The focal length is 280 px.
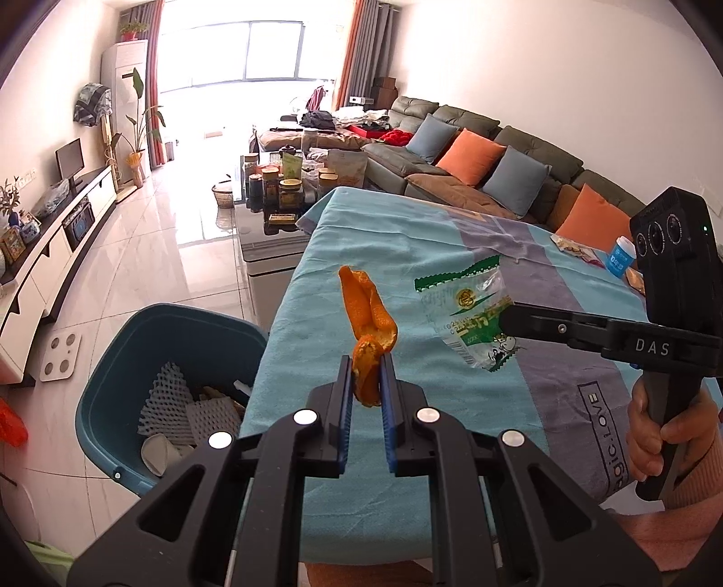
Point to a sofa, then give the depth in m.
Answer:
(453, 193), 1.456 m

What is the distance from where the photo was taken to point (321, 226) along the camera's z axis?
0.32 metres

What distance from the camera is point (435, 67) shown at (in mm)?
2232

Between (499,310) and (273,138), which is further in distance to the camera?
(273,138)

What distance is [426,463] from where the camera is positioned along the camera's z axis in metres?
0.07

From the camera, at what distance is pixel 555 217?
52.87 inches

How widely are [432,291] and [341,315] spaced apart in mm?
86

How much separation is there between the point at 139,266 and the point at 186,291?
18.54 inches

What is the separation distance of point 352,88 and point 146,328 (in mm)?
3768

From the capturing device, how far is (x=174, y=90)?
9.011 feet

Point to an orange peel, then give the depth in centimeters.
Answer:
(368,325), 14.6 centimeters

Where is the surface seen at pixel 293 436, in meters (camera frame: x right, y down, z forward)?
(-0.020, 0.040, 0.068)

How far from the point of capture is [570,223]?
1.16 m

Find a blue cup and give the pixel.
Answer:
[623, 255]

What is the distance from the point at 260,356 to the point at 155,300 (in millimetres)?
1236

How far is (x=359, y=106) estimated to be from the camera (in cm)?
291.2

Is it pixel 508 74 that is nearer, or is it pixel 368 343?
pixel 368 343

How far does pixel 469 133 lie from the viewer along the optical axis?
1.68 m

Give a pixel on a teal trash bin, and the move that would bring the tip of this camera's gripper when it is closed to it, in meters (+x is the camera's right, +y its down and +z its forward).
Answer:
[136,334], offset (-0.254, 0.014, 0.098)

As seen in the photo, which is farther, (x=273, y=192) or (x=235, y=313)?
(x=235, y=313)

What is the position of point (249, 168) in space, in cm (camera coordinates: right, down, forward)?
(-54.3, -58.0, 114.4)
